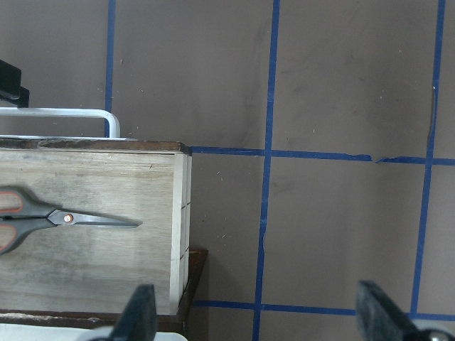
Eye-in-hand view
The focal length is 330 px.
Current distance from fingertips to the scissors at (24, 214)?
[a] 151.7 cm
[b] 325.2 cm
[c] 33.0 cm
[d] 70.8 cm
[c]
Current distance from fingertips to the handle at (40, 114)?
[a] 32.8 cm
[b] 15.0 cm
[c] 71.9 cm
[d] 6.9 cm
[a]
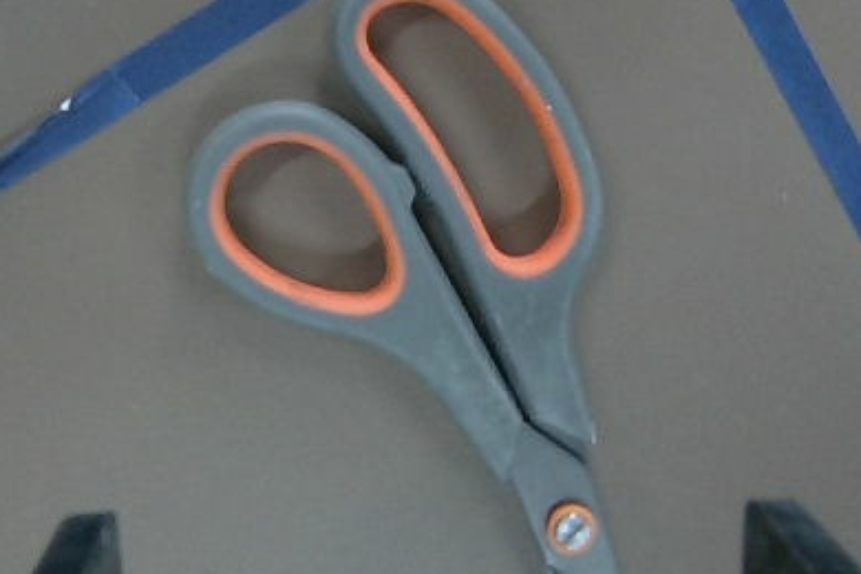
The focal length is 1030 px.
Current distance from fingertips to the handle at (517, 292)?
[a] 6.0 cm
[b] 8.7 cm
[a]
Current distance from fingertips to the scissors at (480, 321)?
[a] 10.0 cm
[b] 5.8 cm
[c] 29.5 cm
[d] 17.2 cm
[b]
